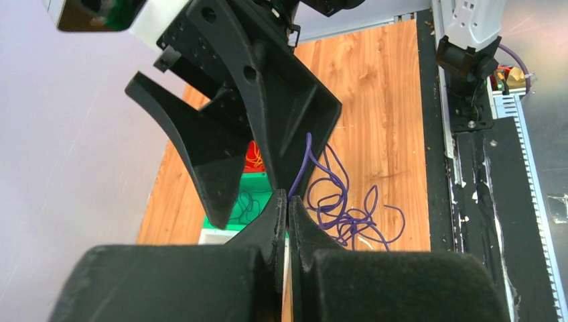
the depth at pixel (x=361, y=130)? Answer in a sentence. Looking through the camera, pixel (x=361, y=130) is about 0.639 m away.
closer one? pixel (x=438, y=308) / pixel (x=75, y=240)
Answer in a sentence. Between pixel (x=438, y=308) and pixel (x=75, y=240), the one closer to the camera is pixel (x=438, y=308).
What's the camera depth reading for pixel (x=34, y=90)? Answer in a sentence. The distance between the lens and pixel (x=34, y=90) is 0.568 m.
